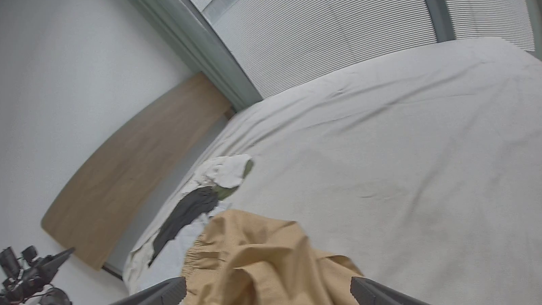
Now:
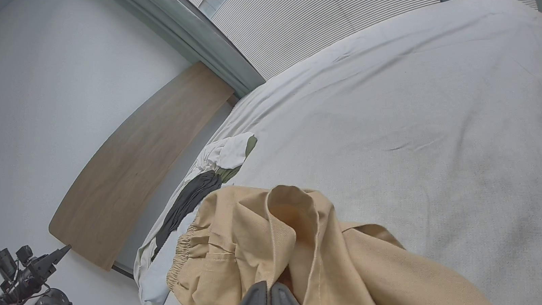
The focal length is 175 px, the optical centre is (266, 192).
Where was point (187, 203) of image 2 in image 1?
[186, 216]
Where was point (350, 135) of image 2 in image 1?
[335, 178]
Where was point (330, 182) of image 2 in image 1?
[315, 217]
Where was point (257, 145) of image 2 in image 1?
[253, 169]
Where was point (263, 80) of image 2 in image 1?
[260, 98]
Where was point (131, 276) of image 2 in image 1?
[120, 277]
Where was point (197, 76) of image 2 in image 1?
[198, 86]
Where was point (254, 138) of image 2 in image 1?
[251, 162]
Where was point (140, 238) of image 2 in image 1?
[131, 241]
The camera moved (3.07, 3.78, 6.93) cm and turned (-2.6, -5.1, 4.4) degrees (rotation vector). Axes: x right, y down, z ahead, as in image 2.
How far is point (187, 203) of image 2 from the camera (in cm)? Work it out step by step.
Match in image 1: (186, 216)
Lens distortion: too large to triangulate
Estimated depth: about 52.1 cm
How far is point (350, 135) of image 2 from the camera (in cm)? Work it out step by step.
Match in image 1: (335, 178)
Lens distortion: too large to triangulate
Estimated depth: about 26.9 cm
